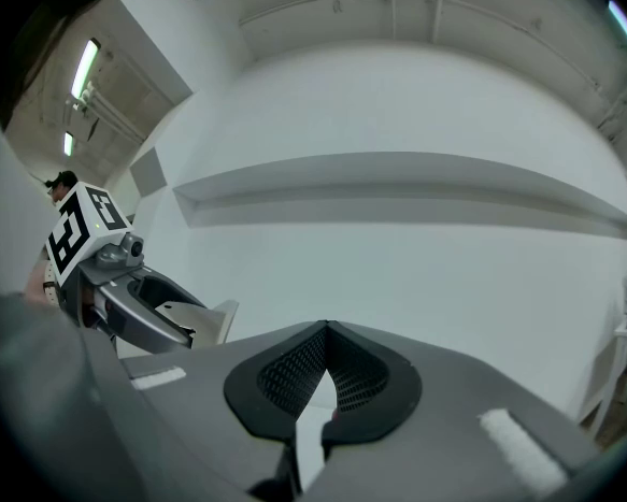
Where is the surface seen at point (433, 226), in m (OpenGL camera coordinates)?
(0.381, 0.076, -0.432)

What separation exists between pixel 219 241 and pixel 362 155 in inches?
25.53

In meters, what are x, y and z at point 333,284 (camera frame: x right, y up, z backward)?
(0.062, -0.103, -0.489)

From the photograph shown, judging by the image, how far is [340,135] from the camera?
1.327 feet

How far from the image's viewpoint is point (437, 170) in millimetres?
380

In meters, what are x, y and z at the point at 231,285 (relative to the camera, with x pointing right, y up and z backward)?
(-0.320, -0.135, -0.601)

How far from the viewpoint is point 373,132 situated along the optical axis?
37.8 cm

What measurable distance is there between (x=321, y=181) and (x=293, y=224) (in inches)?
7.20

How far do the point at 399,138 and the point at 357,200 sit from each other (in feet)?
0.775

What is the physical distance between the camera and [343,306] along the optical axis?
466 millimetres

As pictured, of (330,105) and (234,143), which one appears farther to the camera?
(234,143)

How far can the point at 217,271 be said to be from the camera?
0.636 m

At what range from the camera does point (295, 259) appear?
54.4cm

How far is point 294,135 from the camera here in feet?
1.474

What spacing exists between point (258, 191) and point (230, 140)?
0.243 m

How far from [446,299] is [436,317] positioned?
63 mm

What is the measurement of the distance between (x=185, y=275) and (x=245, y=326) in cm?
43.7

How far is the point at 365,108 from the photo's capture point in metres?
0.400

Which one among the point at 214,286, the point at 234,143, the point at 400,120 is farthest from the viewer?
the point at 214,286

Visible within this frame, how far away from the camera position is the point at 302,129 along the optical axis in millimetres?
445

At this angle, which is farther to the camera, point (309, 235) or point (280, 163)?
point (309, 235)

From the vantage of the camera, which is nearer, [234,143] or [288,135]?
[288,135]

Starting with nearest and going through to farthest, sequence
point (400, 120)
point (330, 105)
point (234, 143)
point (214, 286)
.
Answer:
1. point (400, 120)
2. point (330, 105)
3. point (234, 143)
4. point (214, 286)
